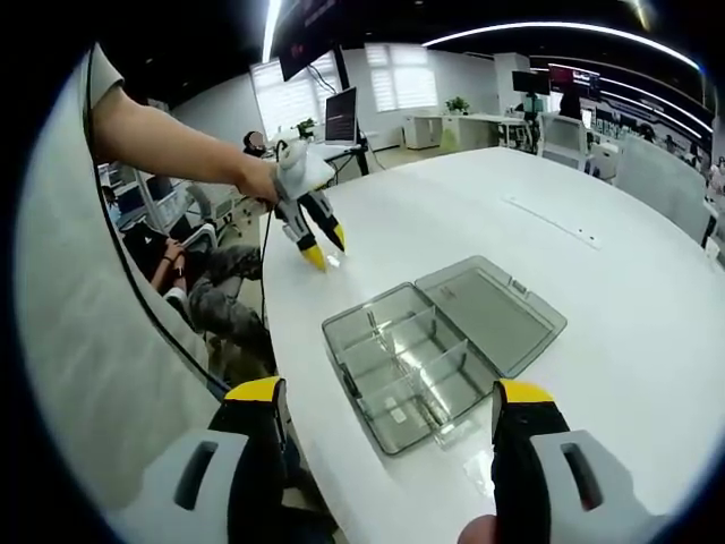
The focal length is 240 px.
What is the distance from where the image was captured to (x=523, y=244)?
1.242 ft

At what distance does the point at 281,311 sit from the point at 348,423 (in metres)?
0.213

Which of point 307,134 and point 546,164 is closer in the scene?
point 546,164

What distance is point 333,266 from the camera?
0.420 m

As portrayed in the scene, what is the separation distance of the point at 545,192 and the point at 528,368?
0.568 m

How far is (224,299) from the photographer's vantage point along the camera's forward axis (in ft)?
2.360

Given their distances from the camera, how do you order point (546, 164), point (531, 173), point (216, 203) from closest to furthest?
point (531, 173), point (546, 164), point (216, 203)

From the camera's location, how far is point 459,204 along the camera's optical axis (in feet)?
1.745

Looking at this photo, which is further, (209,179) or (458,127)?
(458,127)

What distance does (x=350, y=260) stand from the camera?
0.428 m

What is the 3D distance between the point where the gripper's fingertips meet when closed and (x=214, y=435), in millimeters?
101

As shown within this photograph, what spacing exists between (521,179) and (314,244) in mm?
668

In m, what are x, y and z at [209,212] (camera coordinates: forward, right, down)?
(2.328, -2.134, -0.780)

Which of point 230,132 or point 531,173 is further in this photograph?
point 230,132

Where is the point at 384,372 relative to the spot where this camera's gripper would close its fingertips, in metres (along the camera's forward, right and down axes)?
(0.122, -0.007, 0.052)

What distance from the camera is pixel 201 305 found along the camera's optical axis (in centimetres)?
68.1

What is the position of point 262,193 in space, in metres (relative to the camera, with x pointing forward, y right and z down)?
(0.322, -0.184, -0.127)

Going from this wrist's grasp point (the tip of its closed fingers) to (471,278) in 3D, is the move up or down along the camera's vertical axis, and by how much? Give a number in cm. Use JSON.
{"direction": "up", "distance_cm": 5.1}

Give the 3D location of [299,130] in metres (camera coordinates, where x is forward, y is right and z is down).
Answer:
(2.436, -1.004, -1.782)

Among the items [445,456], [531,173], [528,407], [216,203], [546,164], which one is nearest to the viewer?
[528,407]

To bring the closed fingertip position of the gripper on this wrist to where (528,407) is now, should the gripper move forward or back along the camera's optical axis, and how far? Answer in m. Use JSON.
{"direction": "back", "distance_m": 0.056}

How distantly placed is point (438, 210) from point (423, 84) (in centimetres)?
527.0

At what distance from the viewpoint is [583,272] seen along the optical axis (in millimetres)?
294

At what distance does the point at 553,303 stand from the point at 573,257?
137 mm

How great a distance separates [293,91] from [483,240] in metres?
4.674

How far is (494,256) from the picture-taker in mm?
365

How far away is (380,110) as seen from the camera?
4.046 meters
